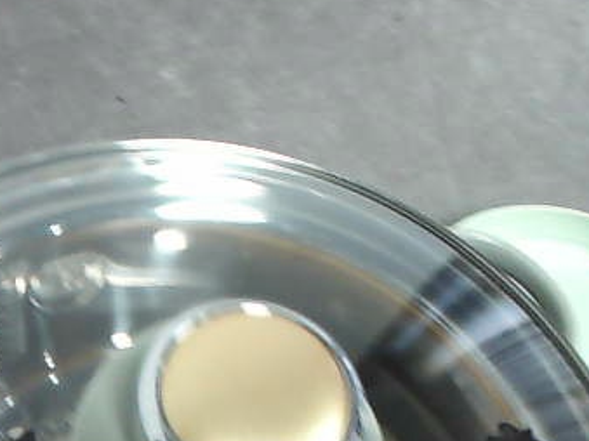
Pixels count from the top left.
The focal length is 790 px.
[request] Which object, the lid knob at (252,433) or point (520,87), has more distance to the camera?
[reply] Point (520,87)
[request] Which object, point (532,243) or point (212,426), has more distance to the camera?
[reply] Point (532,243)
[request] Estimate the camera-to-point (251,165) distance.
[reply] About 27.2 centimeters
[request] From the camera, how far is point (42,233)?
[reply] About 24.4 centimeters
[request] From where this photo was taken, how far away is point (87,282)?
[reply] About 25.5 centimeters
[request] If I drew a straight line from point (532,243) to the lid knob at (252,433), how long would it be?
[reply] About 35.1 centimeters
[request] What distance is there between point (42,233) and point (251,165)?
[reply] About 7.3 centimeters
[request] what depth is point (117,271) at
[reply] About 26.0 centimeters
